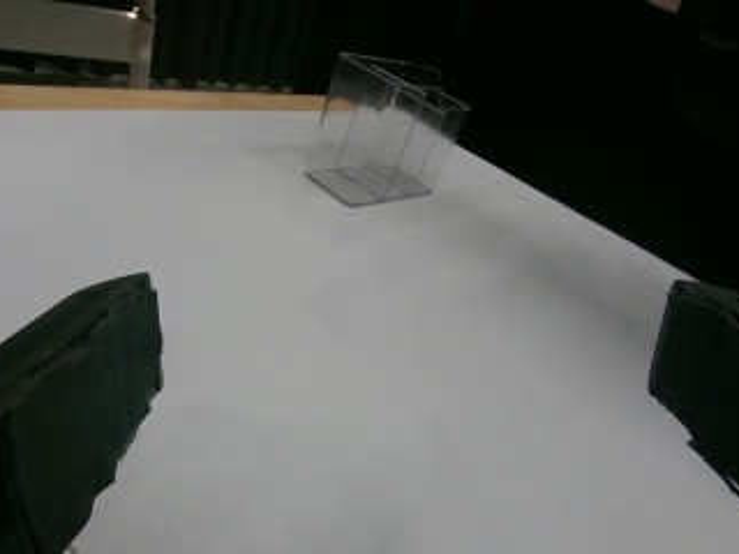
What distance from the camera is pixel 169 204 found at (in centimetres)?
31.5

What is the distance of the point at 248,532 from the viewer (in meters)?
0.167

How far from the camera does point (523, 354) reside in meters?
0.314

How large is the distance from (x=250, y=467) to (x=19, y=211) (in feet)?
0.630

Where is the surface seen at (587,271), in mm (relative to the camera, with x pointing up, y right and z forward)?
(5, 200, 463)

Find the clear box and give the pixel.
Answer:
(389,144)

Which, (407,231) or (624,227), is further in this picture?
(624,227)

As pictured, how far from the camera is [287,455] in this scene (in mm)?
197

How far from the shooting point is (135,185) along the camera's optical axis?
12.58 inches

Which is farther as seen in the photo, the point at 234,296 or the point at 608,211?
the point at 608,211

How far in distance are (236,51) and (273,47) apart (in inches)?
7.83

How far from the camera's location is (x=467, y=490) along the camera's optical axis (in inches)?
8.40

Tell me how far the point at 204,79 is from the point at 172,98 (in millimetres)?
1985

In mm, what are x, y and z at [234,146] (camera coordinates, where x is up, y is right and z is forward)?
(111, -115, 422)

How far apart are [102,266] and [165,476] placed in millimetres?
124

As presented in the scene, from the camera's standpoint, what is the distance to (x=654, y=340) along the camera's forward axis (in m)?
0.397

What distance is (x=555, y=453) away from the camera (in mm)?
251

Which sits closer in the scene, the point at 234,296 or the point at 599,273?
the point at 234,296
